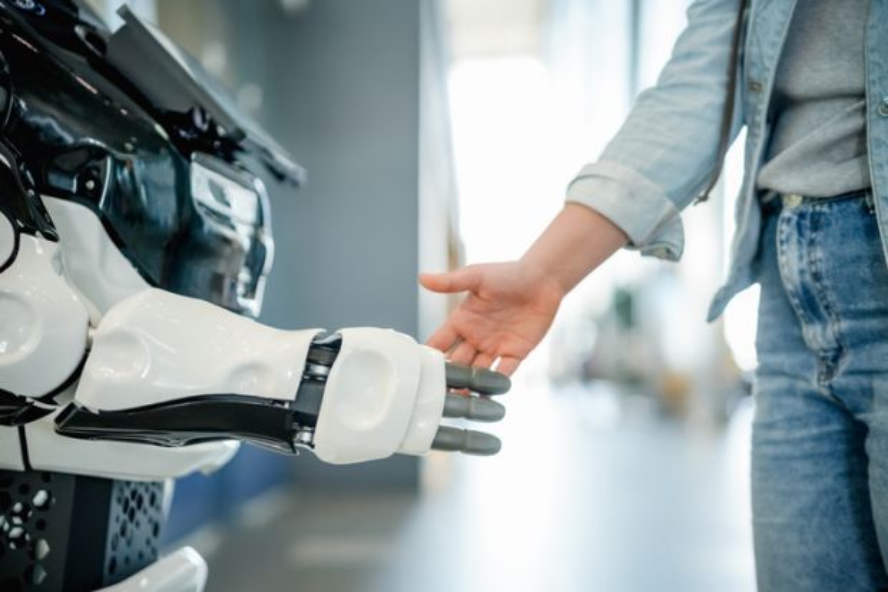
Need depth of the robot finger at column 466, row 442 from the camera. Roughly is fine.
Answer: 70 centimeters
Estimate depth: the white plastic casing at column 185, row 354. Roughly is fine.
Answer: 66 centimeters
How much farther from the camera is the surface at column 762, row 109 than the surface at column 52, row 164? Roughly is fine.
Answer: 16 centimeters
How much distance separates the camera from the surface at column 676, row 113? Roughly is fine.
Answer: 90 centimeters
